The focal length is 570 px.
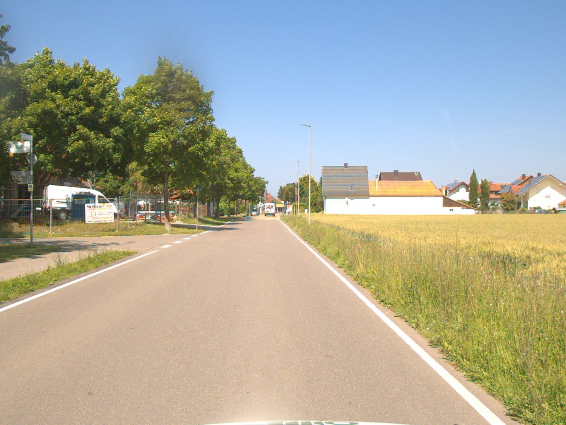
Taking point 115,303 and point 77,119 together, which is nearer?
point 115,303

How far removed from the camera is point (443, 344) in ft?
21.4

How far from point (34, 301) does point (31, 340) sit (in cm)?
280

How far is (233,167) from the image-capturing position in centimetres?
6668

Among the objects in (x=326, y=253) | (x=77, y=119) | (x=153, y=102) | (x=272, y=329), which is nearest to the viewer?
(x=272, y=329)

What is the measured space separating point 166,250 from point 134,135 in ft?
50.2

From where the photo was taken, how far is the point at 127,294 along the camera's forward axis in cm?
1008

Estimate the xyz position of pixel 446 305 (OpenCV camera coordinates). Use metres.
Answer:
(2.11, 1.14, 7.38)

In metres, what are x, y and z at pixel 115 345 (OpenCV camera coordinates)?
(-1.87, 1.42, 6.39)

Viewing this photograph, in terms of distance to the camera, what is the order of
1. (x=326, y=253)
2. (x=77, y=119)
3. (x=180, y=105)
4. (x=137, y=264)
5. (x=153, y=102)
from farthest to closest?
(x=153, y=102)
(x=180, y=105)
(x=77, y=119)
(x=326, y=253)
(x=137, y=264)

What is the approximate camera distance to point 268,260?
17.0m

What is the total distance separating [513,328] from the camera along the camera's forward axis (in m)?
5.92

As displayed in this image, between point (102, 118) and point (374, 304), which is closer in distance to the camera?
point (374, 304)

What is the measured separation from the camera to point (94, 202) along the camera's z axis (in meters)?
36.9

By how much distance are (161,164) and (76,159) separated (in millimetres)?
5272

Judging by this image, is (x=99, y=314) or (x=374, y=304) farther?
(x=374, y=304)

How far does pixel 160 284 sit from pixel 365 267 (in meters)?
4.28

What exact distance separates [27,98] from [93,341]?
97.1 ft

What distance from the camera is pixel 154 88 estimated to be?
119 ft

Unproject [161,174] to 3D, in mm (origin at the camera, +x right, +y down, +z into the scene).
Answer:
(-8204, -2428, 38626)

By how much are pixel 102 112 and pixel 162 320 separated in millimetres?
27120

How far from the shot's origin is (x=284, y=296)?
1010 cm

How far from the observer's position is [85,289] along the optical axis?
34.9 feet
